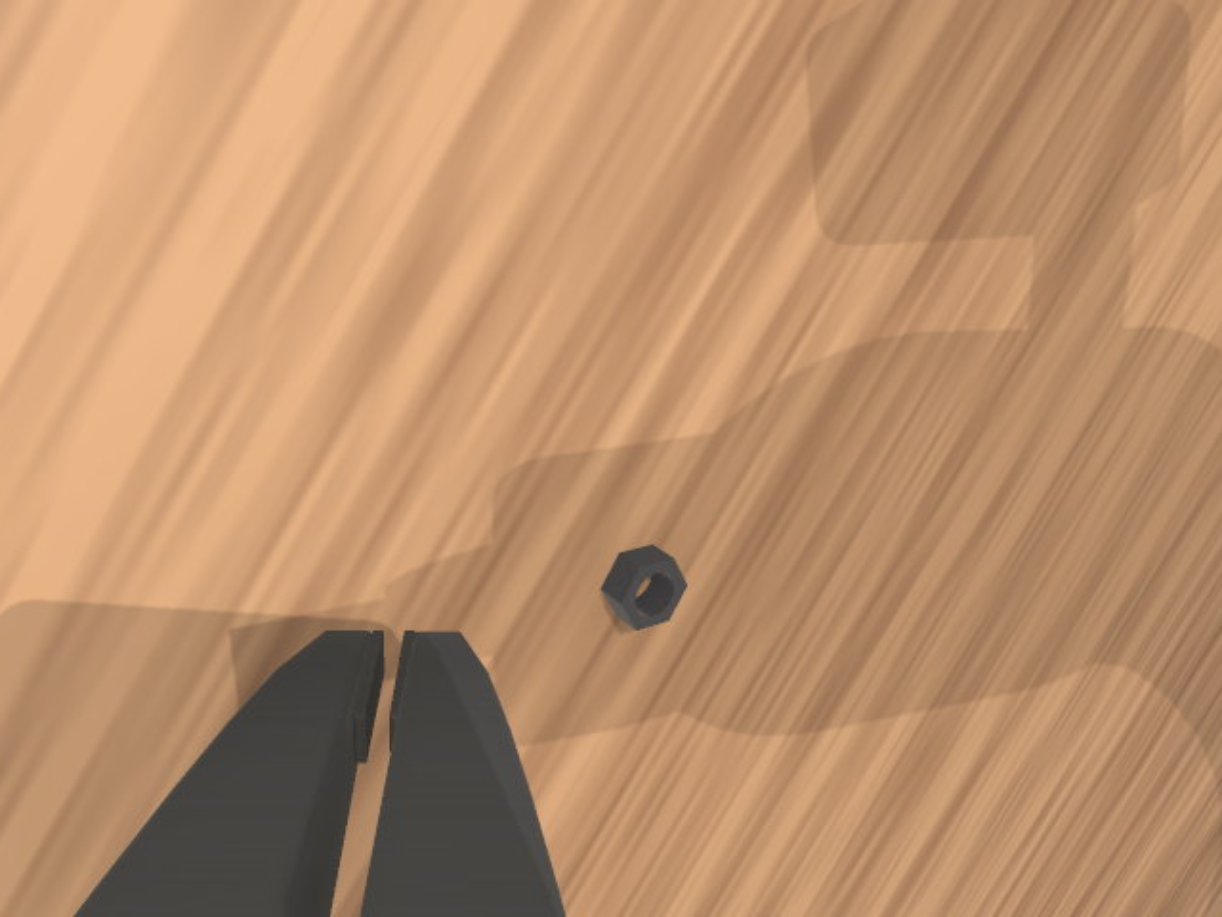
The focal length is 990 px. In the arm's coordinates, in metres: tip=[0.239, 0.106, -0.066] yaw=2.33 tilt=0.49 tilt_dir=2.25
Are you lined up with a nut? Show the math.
Nut: at (655, 593)
Going straight down, the gripper lands at: (358, 606)
Error right in the picture ≈ 0.043 m
Error up in the picture ≈ -0.007 m
Picture right, in the arm's axes = (cos(yaw), sin(yaw)) = (cos(2.33), sin(2.33)) = (-0.688, 0.725)
Picture up, in the arm's axes = (-sin(yaw), cos(yaw)) = (-0.725, -0.688)
Move = error right · picture right + error up · picture up = 0.043 · (-0.688, 0.725) + (-0.007) · (-0.725, -0.688) = (-0.025, 0.036) m
New position = tip + move = (0.239, 0.106) + (-0.025, 0.036) = (0.214, 0.142) m
Distance to move = √((-0.025)² + 0.036²) = 0.044 m
Lined up (within 0.02 m)? 0.044 ≥ 0.02, so no
